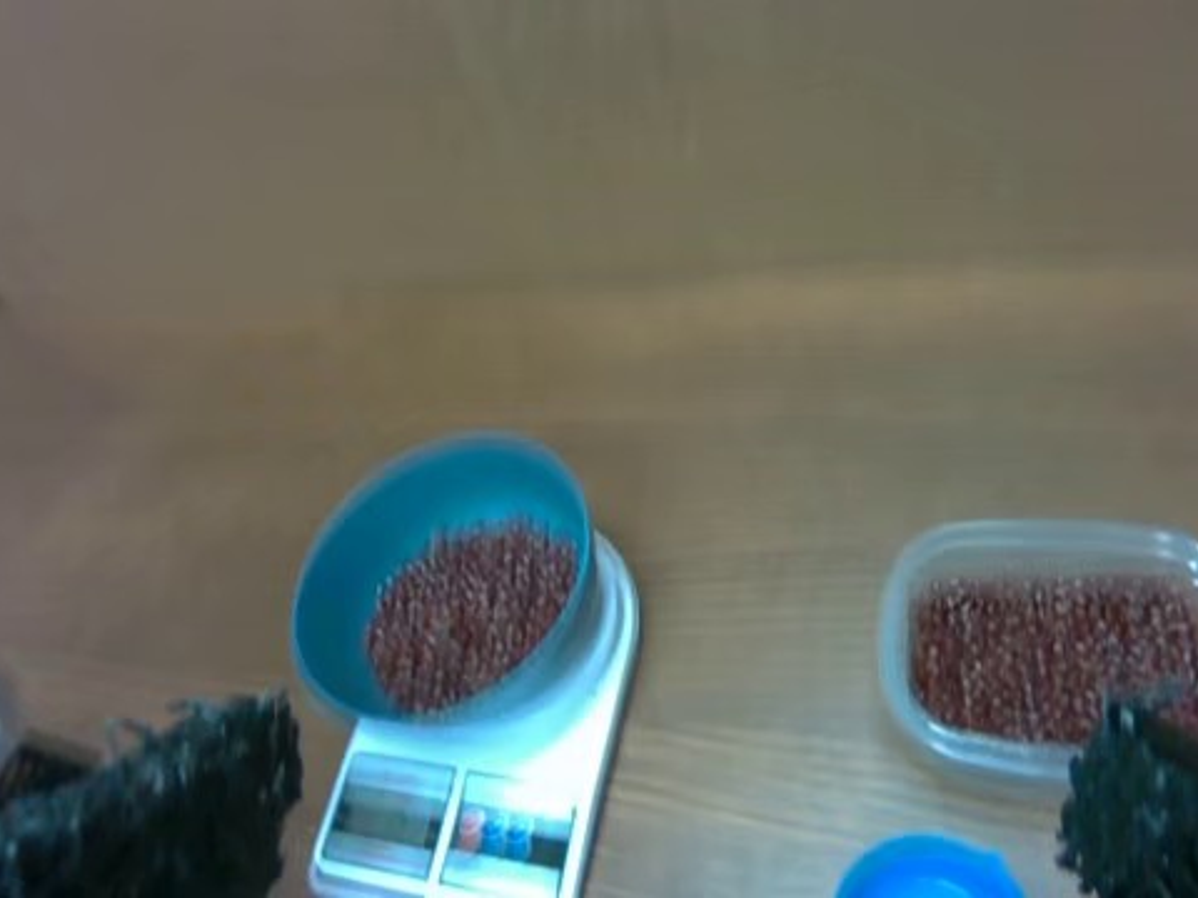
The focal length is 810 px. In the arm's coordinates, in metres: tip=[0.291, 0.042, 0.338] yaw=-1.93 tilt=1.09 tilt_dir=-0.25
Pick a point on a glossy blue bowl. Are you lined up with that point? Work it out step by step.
Glossy blue bowl: at (480, 477)
Going straight down, the gripper lands: below the image
Gap right in the image ≈ -0.192 m
Gap up in the image ≈ 0.249 m
Image right, in the arm's axes = (cos(yaw), sin(yaw)) = (cos(-1.93), sin(-1.93)) = (-0.352, -0.936)
Image up, in the arm's axes = (-sin(yaw), cos(yaw)) = (0.936, -0.352)
Move = gap right × image right + gap up × image up = -0.192 × (-0.352, -0.936) + 0.249 × (0.936, -0.352) = (0.301, 0.092) m
Target = tip + move = (0.291, 0.042) + (0.301, 0.092) = (0.592, 0.134) m
Length of the move = √(0.301² + 0.092²) = 0.315 m
Lined up (within 0.02 m)? 0.315 ≥ 0.02, so no
